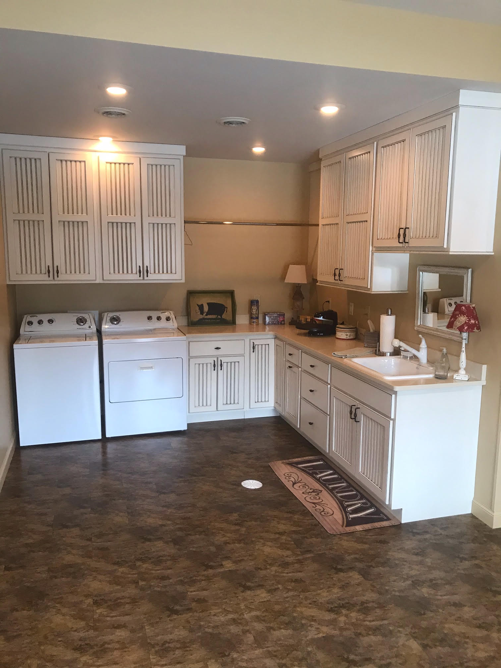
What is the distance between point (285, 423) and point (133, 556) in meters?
2.33

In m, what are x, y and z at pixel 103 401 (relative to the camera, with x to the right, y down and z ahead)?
(-1.26, 0.58, 4.49)

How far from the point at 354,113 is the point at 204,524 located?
260 cm

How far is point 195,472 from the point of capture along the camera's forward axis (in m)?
3.74

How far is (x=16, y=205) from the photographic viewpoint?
413cm

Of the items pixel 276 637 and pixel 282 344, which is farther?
pixel 282 344

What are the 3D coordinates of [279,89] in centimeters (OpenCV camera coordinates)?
(15, -127, 272)

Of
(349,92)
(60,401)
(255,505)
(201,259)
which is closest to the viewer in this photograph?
(349,92)

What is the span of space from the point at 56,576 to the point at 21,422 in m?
1.85

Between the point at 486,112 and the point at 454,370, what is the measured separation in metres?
1.46

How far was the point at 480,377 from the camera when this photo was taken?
118 inches

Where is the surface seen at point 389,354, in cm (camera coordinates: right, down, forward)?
(98, 14, 368)

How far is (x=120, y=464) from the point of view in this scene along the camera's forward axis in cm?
386

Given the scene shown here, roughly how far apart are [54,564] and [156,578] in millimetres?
544

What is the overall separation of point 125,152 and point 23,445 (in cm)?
250

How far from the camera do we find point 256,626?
219 centimetres

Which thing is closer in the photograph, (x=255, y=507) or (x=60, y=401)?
(x=255, y=507)

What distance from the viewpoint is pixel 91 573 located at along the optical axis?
2.55 m

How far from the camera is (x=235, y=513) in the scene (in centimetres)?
314

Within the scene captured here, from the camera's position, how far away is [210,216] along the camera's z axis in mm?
5051

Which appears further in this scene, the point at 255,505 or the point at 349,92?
the point at 255,505

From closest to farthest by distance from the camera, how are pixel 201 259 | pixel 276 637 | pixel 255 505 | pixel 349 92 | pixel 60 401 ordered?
pixel 276 637, pixel 349 92, pixel 255 505, pixel 60 401, pixel 201 259

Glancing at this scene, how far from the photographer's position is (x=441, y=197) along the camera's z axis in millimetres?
2869
